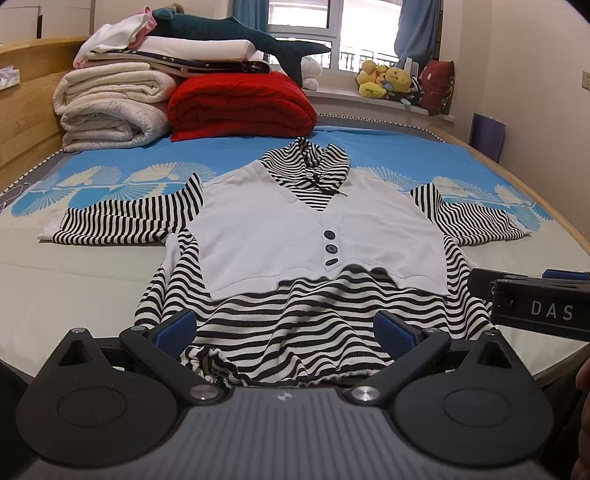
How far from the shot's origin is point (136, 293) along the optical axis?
1.131 ft

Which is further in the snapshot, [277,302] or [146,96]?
[146,96]

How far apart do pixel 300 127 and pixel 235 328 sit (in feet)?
2.918

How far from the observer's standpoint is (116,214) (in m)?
0.503

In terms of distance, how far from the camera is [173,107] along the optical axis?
0.861 metres

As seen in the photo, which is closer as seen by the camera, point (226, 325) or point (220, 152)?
point (226, 325)

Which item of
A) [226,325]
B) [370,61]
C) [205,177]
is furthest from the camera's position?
[370,61]

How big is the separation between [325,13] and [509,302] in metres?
2.581

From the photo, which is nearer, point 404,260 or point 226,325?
point 226,325

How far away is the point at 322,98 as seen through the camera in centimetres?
135.2

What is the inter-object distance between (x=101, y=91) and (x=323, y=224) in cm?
107.4

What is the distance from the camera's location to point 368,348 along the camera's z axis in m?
0.259

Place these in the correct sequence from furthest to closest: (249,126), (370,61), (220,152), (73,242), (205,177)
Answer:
(370,61)
(249,126)
(220,152)
(205,177)
(73,242)

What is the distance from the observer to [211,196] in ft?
1.802

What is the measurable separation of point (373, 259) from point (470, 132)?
4.657 feet

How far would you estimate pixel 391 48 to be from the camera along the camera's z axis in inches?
69.75

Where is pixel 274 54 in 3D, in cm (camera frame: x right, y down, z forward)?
(-5.2, -82.4, 96.3)

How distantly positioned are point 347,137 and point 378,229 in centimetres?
69.8

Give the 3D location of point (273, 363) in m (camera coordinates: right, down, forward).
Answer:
(-0.013, 0.118, 0.259)

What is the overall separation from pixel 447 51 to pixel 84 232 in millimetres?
2080

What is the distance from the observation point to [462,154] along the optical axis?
103.6 cm

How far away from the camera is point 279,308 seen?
0.320m

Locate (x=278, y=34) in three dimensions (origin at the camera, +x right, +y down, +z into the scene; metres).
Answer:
(-0.066, -1.767, 1.775)
